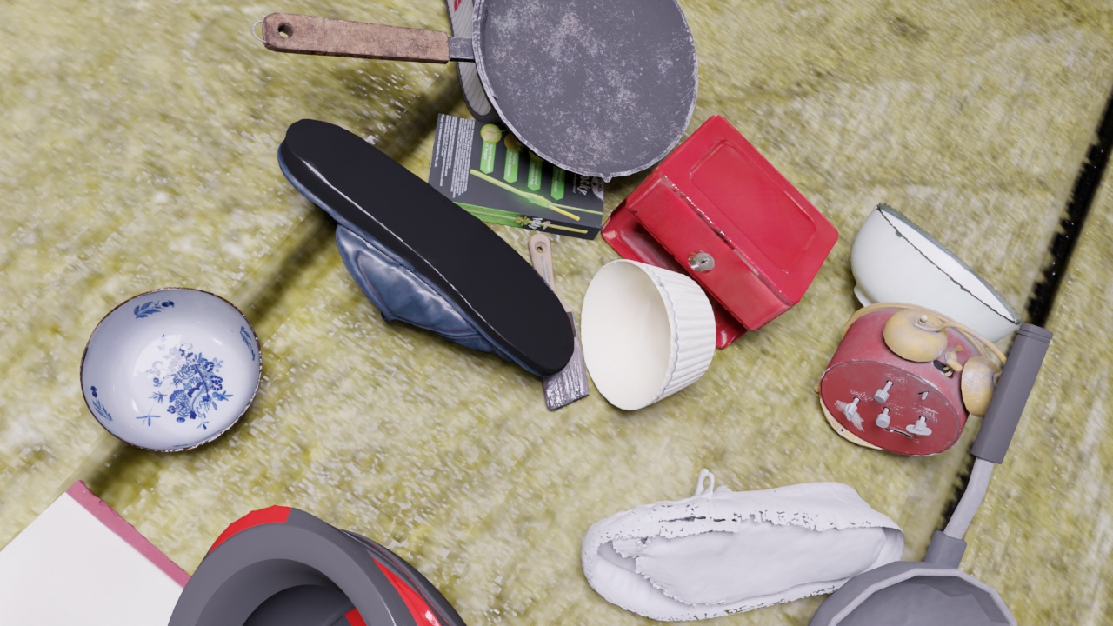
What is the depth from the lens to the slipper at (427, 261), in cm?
61.2
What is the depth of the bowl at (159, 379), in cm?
55.6
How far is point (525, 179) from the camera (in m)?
0.670
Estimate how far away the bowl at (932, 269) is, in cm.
69.6
